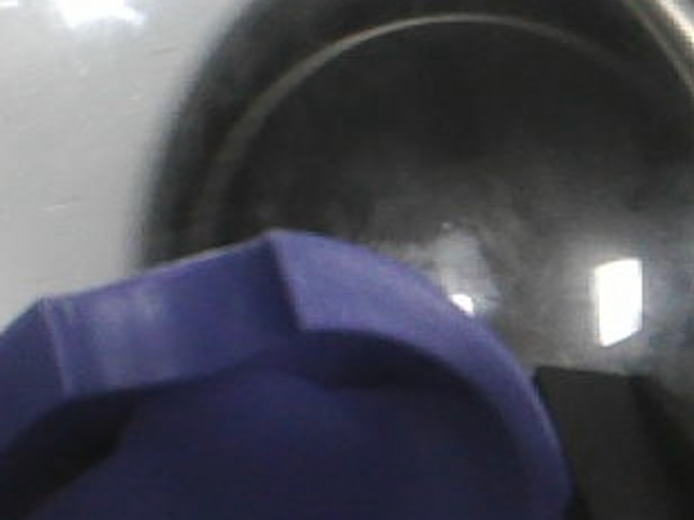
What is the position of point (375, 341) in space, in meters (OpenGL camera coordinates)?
(0.002, -0.006, -0.087)

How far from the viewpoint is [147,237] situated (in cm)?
29.3

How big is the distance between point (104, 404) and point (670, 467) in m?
0.049

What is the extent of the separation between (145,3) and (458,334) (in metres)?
0.224

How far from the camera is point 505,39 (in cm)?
29.1

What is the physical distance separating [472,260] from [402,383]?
0.201m

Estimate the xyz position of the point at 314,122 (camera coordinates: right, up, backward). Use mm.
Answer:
(-8, 36, -288)

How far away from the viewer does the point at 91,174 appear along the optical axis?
0.290 m

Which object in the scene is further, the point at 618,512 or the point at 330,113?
the point at 330,113

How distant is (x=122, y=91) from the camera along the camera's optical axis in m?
0.291

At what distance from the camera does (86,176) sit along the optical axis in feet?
0.951

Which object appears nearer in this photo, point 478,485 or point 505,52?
point 478,485

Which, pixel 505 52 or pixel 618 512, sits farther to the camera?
pixel 505 52

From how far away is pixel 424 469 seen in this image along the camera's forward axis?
9.5 centimetres

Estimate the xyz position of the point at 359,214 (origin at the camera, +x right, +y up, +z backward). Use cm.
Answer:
(0.3, 1.2, -29.0)

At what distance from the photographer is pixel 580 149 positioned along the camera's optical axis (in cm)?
29.1

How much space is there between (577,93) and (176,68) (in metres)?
0.105

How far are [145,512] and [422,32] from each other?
21.8cm

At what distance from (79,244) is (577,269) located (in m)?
0.129

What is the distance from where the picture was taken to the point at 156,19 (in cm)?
29.2

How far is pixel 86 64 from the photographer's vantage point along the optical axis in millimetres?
289
